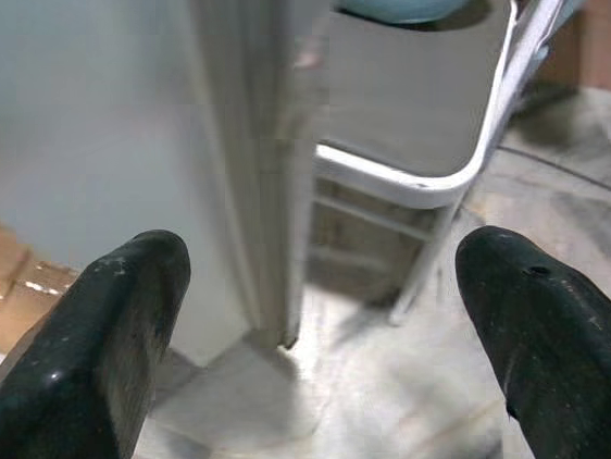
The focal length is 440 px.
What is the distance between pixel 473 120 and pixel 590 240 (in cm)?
53.8

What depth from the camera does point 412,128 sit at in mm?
467

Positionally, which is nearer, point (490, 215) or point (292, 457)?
point (292, 457)

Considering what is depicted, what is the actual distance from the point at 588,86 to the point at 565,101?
0.229 feet

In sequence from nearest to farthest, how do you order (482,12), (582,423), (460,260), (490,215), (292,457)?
(582,423), (460,260), (482,12), (292,457), (490,215)

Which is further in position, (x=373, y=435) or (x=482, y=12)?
(x=373, y=435)

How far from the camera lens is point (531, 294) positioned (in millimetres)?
75

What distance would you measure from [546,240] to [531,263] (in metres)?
0.874

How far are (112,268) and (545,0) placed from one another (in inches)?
22.52

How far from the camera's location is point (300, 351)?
77.3 cm

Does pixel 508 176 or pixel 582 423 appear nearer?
pixel 582 423

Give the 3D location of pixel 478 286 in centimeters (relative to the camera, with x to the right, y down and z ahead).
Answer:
(3.7, 1.2, 9.5)

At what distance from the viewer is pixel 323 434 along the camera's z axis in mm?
717

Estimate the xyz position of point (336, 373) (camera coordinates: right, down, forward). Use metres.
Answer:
(0.052, 0.244, 0.756)

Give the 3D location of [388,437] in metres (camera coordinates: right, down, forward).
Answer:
(0.132, 0.332, 0.711)

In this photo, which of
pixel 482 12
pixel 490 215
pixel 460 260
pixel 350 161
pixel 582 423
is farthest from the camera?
pixel 490 215

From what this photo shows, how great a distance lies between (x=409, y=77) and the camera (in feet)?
1.637

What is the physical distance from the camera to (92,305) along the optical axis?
0.066 meters

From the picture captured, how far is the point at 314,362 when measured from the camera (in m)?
0.764

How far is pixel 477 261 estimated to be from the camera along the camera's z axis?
9.5cm

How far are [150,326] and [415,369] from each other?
0.741m

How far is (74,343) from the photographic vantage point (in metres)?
0.060

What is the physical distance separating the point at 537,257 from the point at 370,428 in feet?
2.338
